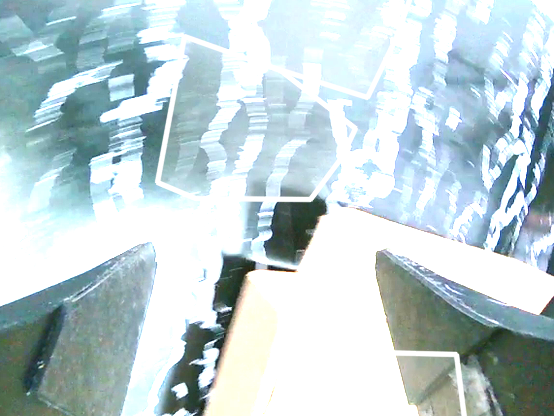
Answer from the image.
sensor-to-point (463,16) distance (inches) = 12.4
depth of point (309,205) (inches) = 11.0
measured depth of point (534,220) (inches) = 17.7
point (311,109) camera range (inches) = 10.3
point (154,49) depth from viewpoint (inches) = 8.0
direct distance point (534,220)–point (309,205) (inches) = 12.9
